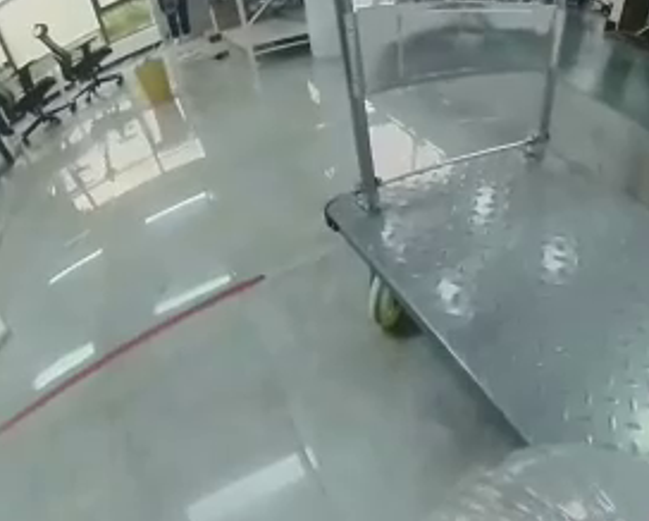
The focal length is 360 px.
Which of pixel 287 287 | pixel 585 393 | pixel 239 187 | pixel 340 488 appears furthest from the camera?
pixel 239 187

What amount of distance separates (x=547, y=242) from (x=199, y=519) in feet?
2.704

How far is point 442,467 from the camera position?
0.512m

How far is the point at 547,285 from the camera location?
52.9cm

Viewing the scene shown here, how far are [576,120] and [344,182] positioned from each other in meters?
0.773

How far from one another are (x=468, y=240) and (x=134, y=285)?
93.8cm

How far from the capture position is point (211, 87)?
104.21 inches

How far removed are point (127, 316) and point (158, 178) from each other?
0.819 metres

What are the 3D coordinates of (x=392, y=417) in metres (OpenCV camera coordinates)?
(0.115, 0.280, 0.608)

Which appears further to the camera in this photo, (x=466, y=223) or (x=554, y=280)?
(x=466, y=223)

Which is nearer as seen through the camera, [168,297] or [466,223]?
[466,223]

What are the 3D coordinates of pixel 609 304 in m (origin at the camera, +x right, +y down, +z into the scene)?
(0.456, 0.041, 0.474)

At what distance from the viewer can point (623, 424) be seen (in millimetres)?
324

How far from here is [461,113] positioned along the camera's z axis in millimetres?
1571

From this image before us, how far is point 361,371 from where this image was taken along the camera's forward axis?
698mm

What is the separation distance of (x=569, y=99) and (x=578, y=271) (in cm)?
81.0

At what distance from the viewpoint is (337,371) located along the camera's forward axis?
711mm

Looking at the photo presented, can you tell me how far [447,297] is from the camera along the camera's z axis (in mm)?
556

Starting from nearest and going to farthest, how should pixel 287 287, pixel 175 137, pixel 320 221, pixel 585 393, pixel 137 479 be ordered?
1. pixel 585 393
2. pixel 137 479
3. pixel 287 287
4. pixel 320 221
5. pixel 175 137

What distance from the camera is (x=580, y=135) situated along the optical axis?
3.333 feet

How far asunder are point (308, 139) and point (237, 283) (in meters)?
0.816

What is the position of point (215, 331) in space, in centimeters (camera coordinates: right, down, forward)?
(-26.0, 15.5, 87.7)

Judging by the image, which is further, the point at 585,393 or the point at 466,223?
the point at 466,223
